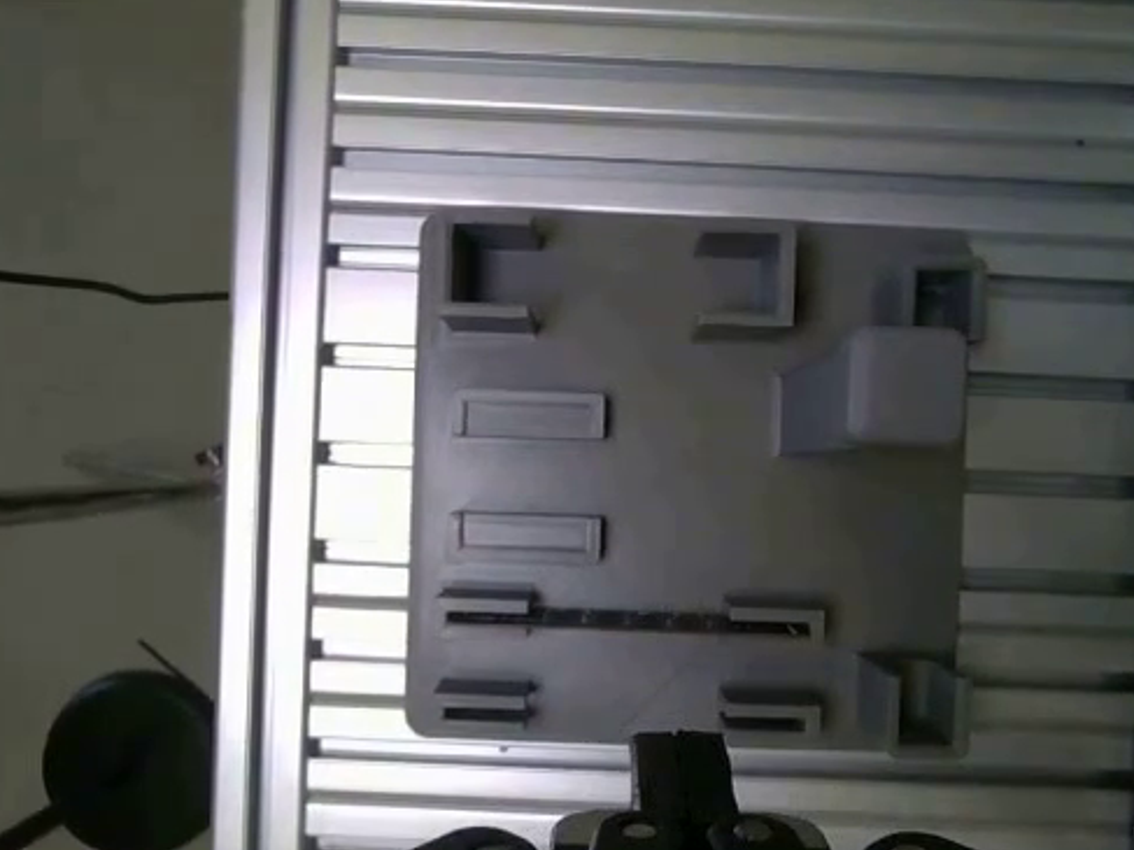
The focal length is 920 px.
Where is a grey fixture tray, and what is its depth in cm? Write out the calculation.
Position in the image: (639, 562)
Edge pixels: (415, 470), (962, 492)
Apparent span = √((962 − 415)² + (492 − 470)²) = 547 px
True span ≈ 21.5 cm
Distance from the camera = focal length × true span / apparent span = 920 × 21.5 / 547 = 36.2 cm
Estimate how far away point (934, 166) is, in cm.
36.6
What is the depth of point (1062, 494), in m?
0.369
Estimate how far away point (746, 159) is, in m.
0.366
